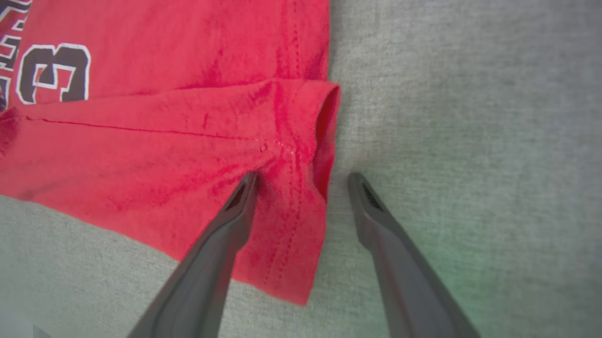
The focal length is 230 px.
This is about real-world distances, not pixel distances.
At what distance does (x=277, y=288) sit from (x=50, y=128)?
178 millimetres

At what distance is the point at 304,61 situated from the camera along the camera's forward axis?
9.5 centimetres

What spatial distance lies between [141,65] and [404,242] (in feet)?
0.485

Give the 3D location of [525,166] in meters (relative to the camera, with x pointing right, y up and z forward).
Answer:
(0.078, 0.000, 0.078)

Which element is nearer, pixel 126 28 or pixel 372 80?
pixel 372 80

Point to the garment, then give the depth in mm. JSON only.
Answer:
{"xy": [165, 140], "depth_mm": 117}

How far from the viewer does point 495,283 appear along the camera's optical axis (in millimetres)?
82

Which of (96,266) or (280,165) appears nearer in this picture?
(280,165)

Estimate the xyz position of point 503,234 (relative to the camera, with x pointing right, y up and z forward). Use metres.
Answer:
(0.073, -0.024, 0.081)

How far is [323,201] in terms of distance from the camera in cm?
9.7

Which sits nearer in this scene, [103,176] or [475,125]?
[475,125]

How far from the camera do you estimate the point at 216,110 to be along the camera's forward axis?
107mm

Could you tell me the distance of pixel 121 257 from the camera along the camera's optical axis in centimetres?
13.7

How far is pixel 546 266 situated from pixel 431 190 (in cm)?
4.8

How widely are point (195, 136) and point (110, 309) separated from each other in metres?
0.138

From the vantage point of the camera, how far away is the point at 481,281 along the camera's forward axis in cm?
8.4

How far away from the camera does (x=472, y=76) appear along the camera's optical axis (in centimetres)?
8.1

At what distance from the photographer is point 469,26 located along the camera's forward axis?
8.0 cm
